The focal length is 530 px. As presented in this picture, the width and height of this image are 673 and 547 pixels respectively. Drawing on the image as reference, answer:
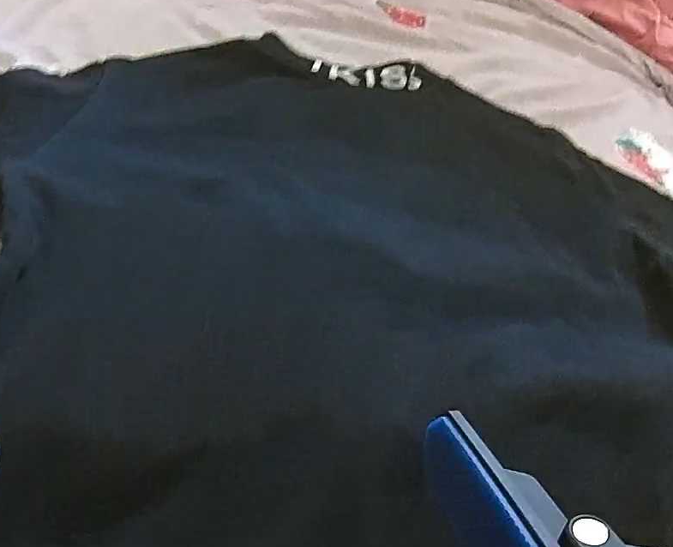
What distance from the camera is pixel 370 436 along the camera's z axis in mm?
182

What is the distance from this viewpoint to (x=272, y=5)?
1.477 ft

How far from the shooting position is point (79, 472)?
0.146 metres

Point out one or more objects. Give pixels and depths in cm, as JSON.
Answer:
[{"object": "black sweater", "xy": [294, 278], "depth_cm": 23.3}]

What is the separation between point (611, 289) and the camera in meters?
0.303

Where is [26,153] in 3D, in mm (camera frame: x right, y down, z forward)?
(-159, -65, 237)

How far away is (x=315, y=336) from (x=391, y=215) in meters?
0.099

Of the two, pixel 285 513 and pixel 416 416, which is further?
pixel 416 416

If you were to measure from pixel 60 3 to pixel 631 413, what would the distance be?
523 mm

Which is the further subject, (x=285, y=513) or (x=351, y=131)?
(x=351, y=131)

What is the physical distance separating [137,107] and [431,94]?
0.737ft

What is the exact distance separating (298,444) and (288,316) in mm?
59

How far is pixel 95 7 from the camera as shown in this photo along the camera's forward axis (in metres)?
0.392

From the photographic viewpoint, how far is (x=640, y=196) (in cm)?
40.0

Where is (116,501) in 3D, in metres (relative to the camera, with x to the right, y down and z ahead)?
(-0.067, 0.074, 0.146)

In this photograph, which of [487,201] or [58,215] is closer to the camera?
[58,215]

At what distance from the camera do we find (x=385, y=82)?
386 millimetres

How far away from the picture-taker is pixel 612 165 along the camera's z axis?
0.437 meters
